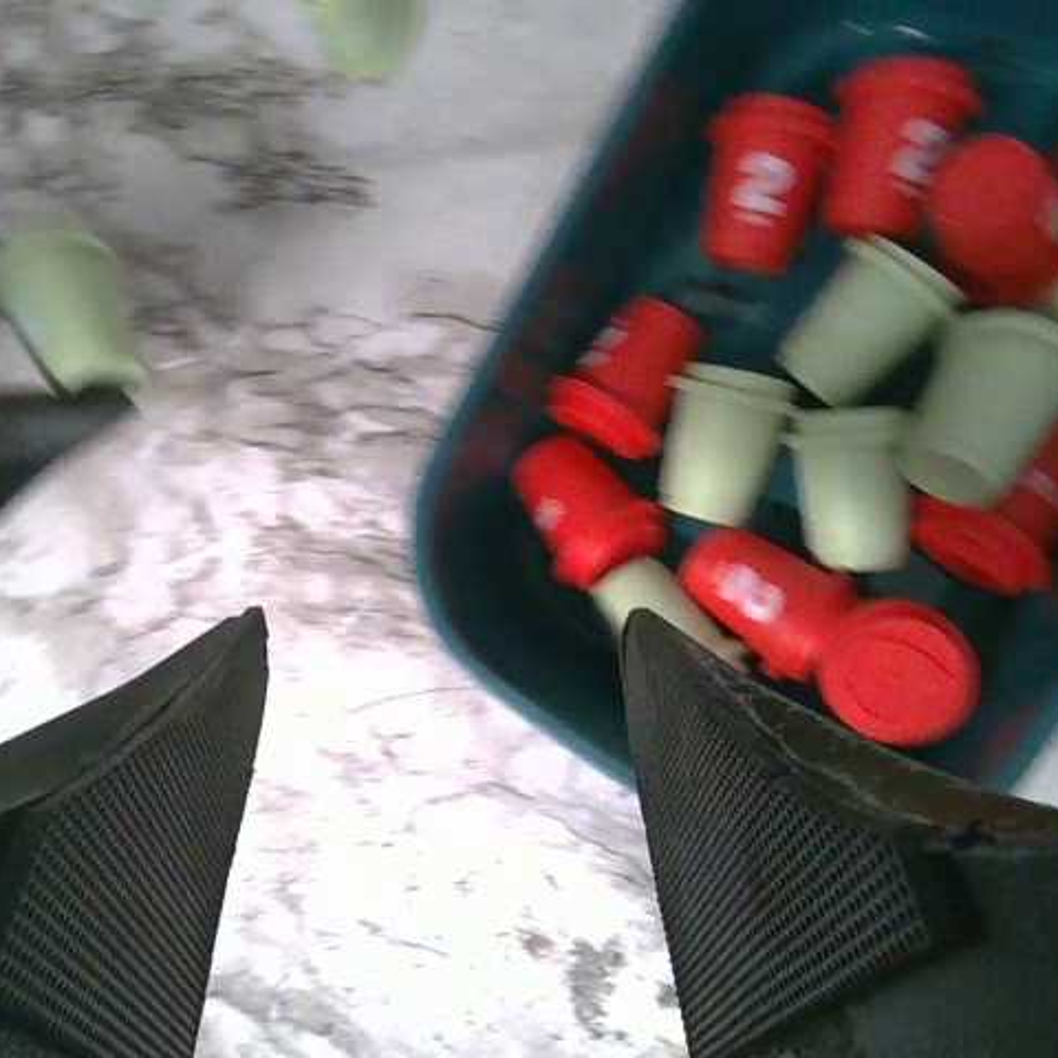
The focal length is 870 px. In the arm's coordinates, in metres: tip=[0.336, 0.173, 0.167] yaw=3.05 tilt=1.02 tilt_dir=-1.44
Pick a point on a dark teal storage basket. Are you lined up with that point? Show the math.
Dark teal storage basket: at (1048, 60)
Spot straight below the gripper: (586, 634)
Gap right in the picture ≈ 0.138 m
Gap up in the picture ≈ 0.163 m
Picture right, in the arm's axes = (cos(yaw), sin(yaw)) = (cos(3.05), sin(3.05)) = (-0.996, 0.091)
Picture up, in the arm's axes = (-sin(yaw), cos(yaw)) = (-0.091, -0.996)
Move = gap right × picture right + gap up × picture up = 0.138 × (-0.996, 0.091) + 0.163 × (-0.091, -0.996) = (-0.152, -0.150) m
Target = tip + move = (0.336, 0.173) + (-0.152, -0.150) = (0.184, 0.023) m
Distance to move = √((-0.152)² + (-0.150)²) = 0.214 m
Lined up (within 0.02 m)? 0.214 ≥ 0.02, so no
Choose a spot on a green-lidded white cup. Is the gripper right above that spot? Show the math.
Green-lidded white cup: at (884, 298)
Spot straight below the gripper: (586, 634)
Gap right in the picture ≈ 0.089 m
Gap up in the picture ≈ 0.091 m
Picture right, in the arm's axes = (cos(yaw), sin(yaw)) = (cos(3.05), sin(3.05)) = (-0.996, 0.091)
Picture up, in the arm's axes = (-sin(yaw), cos(yaw)) = (-0.091, -0.996)
Move = gap right × picture right + gap up × picture up = 0.089 × (-0.996, 0.091) + 0.091 × (-0.091, -0.996) = (-0.097, -0.083) m
Target = tip + move = (0.336, 0.173) + (-0.097, -0.083) = (0.239, 0.090) m
Distance to move = √((-0.097)² + (-0.083)²) = 0.128 m
Lined up (within 0.02 m)? 0.128 ≥ 0.02, so no
